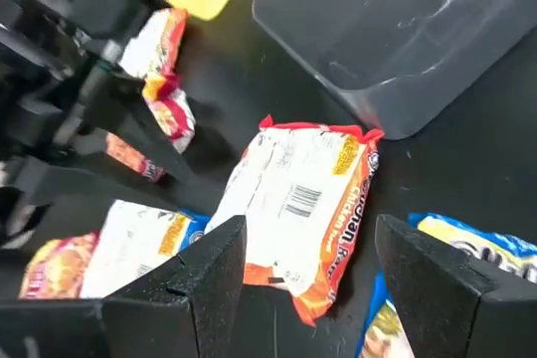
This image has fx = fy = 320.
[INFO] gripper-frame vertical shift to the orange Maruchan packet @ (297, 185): down by 2.6 cm
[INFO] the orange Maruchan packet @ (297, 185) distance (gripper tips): 11.0 cm
